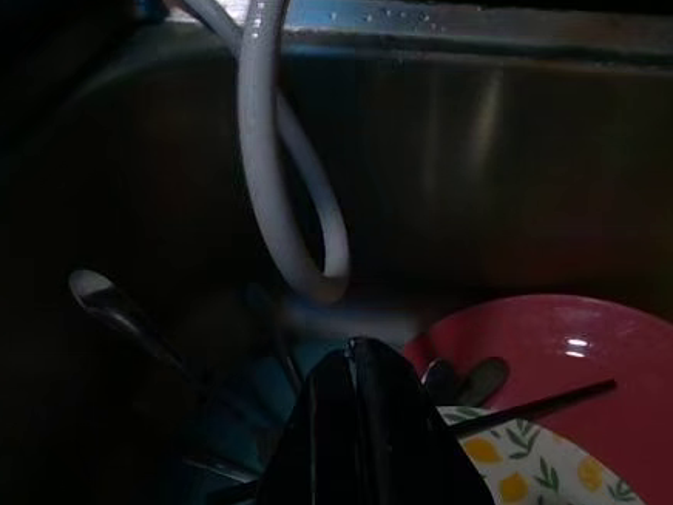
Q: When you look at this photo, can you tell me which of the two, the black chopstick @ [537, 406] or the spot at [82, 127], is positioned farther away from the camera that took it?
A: black chopstick @ [537, 406]
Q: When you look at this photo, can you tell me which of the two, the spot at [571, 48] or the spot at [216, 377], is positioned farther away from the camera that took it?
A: spot at [216, 377]
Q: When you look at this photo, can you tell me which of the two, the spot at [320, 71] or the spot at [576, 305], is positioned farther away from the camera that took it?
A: spot at [576, 305]
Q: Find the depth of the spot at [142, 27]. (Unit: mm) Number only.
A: 322
